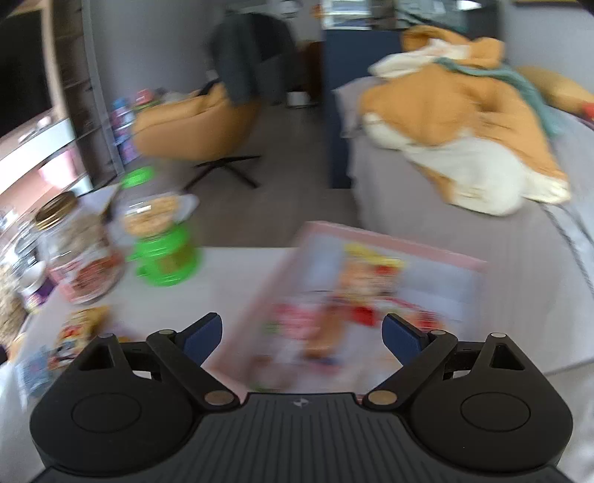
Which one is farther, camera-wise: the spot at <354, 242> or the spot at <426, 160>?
The spot at <426, 160>, it's more distant.

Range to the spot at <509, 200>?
The depth is 47.9 centimeters.

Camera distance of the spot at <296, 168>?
The spot at <296, 168> sits about 179.3 centimeters away.

